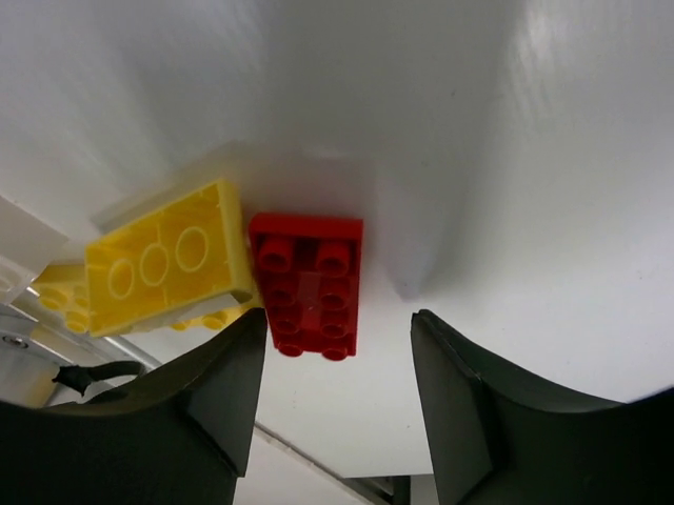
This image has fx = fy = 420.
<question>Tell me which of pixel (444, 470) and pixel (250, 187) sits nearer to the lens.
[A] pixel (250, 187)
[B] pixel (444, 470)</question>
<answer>[B]</answer>
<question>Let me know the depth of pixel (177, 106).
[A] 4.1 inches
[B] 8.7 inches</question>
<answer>[A]</answer>
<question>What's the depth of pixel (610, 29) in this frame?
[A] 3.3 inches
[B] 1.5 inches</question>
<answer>[A]</answer>
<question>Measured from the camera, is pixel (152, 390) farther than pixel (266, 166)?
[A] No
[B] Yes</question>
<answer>[A]</answer>
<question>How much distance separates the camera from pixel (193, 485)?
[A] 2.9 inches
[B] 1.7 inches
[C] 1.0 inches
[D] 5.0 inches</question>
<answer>[A]</answer>
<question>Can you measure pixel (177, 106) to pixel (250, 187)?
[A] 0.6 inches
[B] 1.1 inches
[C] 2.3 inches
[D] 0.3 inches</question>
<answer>[B]</answer>
